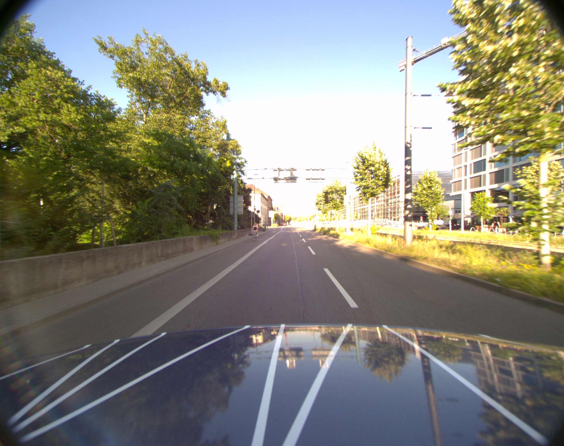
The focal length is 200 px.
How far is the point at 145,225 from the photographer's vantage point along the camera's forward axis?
32.9 ft

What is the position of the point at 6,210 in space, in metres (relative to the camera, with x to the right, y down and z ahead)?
(-6.73, -0.35, 4.82)

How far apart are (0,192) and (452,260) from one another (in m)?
13.8

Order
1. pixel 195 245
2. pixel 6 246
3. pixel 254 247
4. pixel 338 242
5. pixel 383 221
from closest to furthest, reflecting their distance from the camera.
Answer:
1. pixel 6 246
2. pixel 195 245
3. pixel 254 247
4. pixel 338 242
5. pixel 383 221

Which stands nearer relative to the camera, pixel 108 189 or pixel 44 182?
pixel 44 182

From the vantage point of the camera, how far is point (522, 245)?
1170 centimetres

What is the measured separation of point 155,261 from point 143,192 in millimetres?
6571

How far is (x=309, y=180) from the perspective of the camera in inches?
773

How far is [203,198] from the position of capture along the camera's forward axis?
19623 millimetres

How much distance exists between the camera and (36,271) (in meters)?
3.83

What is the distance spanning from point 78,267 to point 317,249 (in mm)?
10064

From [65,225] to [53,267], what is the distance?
2.98 metres

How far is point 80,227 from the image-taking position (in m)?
6.67

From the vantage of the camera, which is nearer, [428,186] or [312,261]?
[312,261]

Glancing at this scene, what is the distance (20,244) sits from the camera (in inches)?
193

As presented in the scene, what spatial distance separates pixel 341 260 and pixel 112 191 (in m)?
12.0

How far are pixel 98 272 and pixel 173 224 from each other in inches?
230

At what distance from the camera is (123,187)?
11.2 m

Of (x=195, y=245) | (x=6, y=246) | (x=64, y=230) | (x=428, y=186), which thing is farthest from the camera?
(x=428, y=186)

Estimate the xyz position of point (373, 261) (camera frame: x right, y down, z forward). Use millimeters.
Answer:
(3726, 1484, 8213)

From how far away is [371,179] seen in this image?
14.5m

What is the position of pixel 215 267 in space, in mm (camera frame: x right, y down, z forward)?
(-2596, 1613, 7656)

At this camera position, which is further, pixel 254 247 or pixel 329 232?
pixel 329 232
